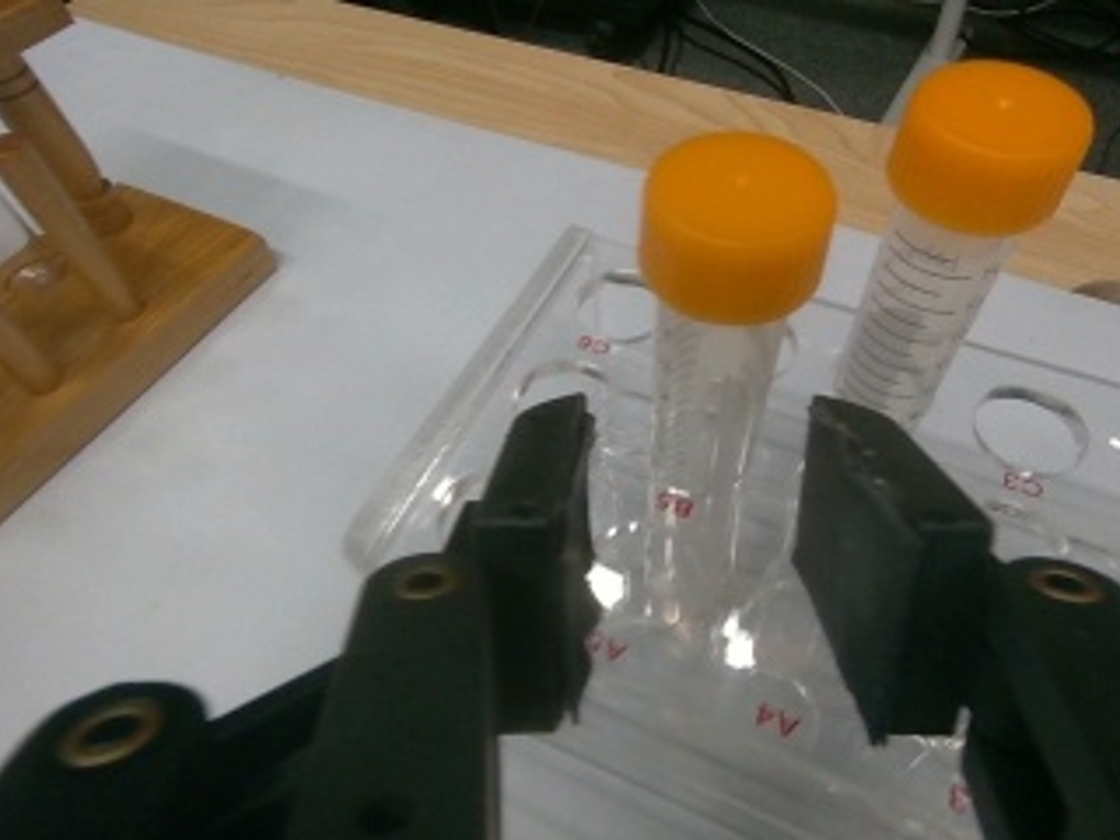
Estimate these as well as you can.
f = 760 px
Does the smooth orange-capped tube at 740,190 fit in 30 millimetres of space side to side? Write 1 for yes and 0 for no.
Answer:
1
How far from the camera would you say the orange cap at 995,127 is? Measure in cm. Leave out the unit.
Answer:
8.6
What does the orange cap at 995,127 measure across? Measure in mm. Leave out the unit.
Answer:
19
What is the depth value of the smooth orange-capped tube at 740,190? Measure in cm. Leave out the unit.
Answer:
7.9
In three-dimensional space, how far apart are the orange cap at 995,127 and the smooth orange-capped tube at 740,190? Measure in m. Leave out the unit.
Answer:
0.032
